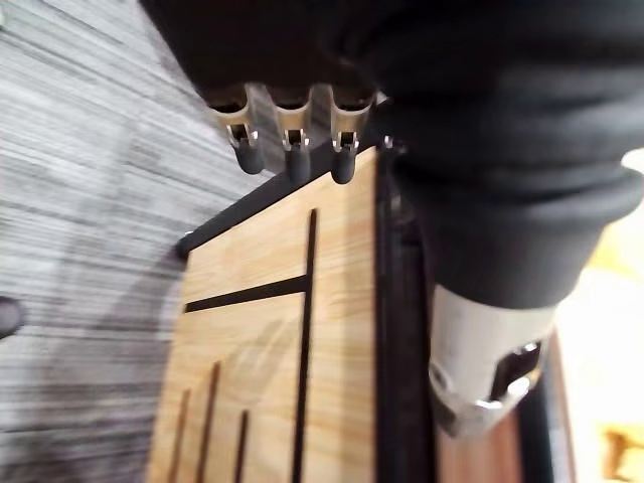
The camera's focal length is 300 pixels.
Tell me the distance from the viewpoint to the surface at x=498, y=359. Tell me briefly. Roughly 0.087 meters from the viewpoint.
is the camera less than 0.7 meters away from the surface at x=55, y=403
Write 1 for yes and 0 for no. 1
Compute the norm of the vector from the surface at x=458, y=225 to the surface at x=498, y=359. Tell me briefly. I'd say 0.042 meters.
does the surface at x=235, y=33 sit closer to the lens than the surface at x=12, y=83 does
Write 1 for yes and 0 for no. 1
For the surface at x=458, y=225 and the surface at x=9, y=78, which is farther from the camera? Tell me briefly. The surface at x=9, y=78, it's more distant.
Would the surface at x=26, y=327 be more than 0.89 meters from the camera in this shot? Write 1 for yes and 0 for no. 0
